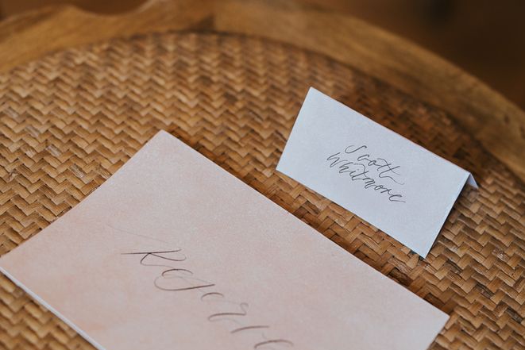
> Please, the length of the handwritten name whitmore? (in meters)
0.040
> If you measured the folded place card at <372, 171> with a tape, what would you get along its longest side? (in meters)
0.084
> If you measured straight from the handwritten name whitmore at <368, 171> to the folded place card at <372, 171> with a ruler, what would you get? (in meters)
0.002
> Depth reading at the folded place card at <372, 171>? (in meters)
0.449
